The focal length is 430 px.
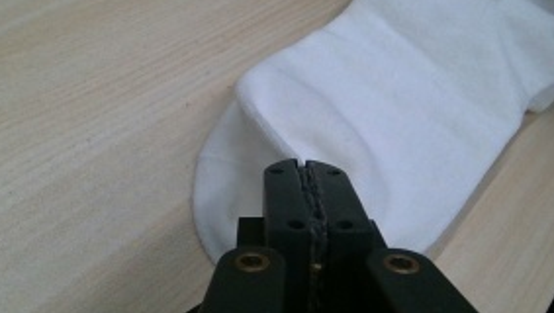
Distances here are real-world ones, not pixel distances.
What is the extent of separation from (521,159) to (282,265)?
0.15 m

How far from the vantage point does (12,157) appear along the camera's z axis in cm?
12.1

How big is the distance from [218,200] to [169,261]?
22mm

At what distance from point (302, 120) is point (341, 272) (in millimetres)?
64

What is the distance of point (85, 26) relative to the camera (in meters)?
0.15

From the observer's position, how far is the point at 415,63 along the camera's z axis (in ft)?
0.58

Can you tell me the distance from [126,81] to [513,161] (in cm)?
15.4

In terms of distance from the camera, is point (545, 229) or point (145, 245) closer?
point (145, 245)

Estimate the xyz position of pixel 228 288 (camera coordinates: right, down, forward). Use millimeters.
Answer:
(-7, 20, 63)

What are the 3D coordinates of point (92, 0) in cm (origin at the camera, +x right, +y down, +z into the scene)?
(-6.8, -5.7, 15.7)

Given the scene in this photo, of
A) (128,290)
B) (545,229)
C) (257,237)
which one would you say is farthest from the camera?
(545,229)

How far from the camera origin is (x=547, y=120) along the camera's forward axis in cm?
19.4

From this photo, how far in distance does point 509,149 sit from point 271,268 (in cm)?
14.9

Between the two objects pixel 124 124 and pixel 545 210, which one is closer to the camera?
pixel 124 124

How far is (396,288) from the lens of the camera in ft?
0.21

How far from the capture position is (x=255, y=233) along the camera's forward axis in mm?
88

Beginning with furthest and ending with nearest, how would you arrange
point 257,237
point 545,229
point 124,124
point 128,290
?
point 545,229, point 124,124, point 128,290, point 257,237

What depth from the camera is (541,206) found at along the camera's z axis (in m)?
0.17

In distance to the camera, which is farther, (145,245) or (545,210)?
(545,210)

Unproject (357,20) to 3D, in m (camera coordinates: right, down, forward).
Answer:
(0.033, -0.055, 0.177)

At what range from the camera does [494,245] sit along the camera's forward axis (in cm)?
15.2

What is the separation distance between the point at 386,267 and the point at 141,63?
0.12m

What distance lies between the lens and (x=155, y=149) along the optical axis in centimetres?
13.5
